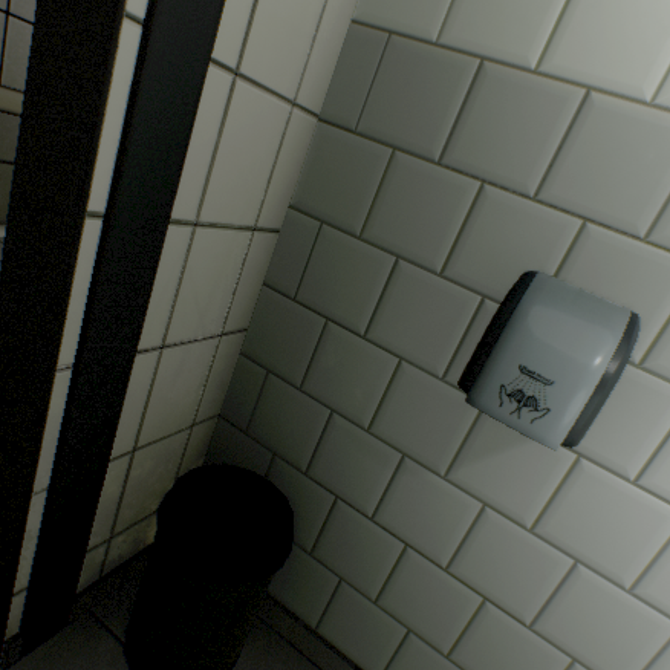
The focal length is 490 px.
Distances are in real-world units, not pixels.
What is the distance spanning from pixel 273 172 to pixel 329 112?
0.24m

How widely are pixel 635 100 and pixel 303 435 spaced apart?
1.20 m

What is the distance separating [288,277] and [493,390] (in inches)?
28.3

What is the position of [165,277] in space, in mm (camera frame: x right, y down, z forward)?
(-400, -135, 1153)

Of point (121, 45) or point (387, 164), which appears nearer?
point (121, 45)

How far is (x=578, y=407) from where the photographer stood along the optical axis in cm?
99

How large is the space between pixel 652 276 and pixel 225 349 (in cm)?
114

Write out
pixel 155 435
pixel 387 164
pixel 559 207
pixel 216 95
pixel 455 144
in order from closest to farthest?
pixel 216 95, pixel 559 207, pixel 455 144, pixel 387 164, pixel 155 435

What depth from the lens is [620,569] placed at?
119 centimetres

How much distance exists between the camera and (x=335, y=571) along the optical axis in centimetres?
157

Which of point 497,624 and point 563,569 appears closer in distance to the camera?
point 563,569

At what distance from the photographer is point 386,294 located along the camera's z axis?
1.36 metres

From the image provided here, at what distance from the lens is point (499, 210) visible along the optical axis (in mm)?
1204

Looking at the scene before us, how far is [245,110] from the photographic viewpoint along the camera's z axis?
1125 millimetres

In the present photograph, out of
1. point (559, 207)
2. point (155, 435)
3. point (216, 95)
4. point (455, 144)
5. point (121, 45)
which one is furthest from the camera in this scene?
point (155, 435)

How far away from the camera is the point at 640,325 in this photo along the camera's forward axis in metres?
1.11

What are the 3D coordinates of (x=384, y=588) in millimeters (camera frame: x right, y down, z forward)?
(152, 781, 1494)

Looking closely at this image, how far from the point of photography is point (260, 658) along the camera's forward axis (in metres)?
1.58

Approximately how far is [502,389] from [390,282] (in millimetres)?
453

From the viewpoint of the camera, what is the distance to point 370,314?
1390mm

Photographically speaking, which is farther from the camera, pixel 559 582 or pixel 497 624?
pixel 497 624

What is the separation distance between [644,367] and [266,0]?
1.14 m

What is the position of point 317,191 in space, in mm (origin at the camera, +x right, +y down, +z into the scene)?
(-52, -409, 1412)
